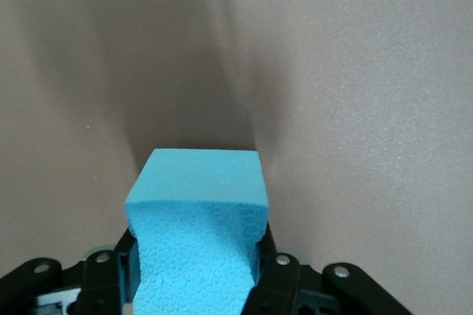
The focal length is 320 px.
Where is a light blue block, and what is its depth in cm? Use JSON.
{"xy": [197, 201], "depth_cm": 12.3}
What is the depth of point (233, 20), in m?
0.160
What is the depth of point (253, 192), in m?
0.130
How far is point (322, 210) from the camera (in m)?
0.187
